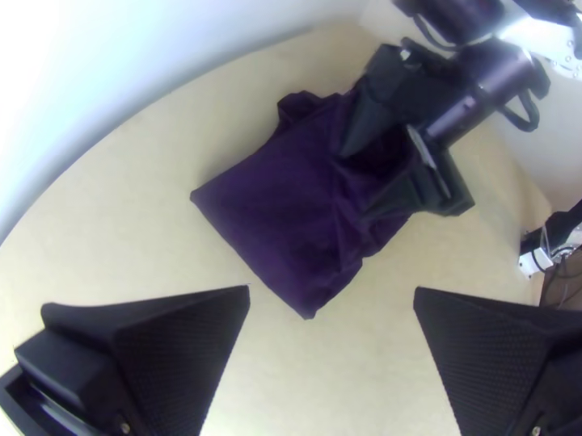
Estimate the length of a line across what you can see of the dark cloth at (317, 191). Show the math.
Physical span ≈ 18.9 cm
Edges: (266, 142), (379, 250)
Span in pixels = √((379 − 266)² + (250 − 142)²) = 156 px
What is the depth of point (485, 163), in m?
0.547
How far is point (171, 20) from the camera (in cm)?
32.1
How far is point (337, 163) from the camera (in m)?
0.306
